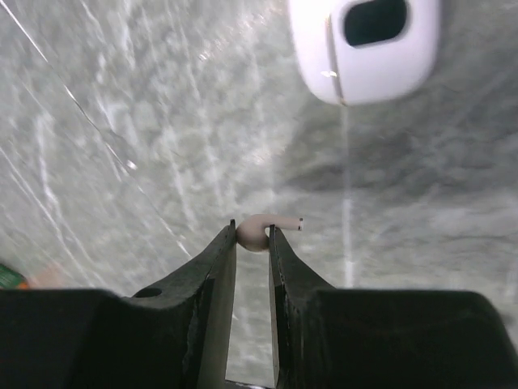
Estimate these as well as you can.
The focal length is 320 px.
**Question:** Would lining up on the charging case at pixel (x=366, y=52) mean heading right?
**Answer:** Yes.

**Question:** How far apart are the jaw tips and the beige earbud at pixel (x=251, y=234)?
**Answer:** Approximately 0.003 meters.

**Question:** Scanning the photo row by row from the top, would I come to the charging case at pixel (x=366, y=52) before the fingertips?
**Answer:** Yes.

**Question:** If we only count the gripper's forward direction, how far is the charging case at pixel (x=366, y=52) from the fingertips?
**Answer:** Approximately 0.014 meters.

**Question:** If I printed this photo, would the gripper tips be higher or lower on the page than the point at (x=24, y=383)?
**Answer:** Higher.

